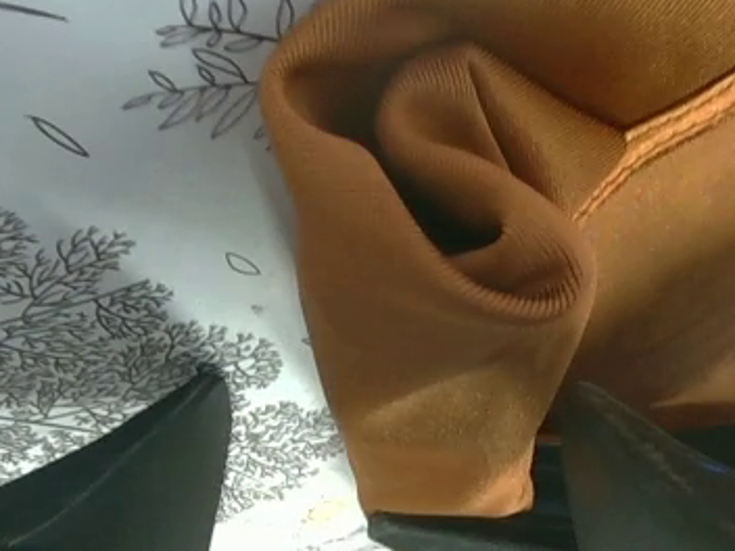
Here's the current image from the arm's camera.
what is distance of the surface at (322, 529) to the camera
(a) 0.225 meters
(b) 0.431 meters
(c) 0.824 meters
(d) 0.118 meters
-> (a)
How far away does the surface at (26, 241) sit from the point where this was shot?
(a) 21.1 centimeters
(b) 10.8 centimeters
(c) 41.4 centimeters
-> (b)
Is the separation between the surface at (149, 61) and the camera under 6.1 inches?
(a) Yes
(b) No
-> (a)
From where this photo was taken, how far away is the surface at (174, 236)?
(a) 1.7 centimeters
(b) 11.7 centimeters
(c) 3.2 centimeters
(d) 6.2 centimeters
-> (b)
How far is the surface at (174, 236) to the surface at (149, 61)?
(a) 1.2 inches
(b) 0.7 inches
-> (a)
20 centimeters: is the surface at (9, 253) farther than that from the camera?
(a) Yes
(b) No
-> (b)
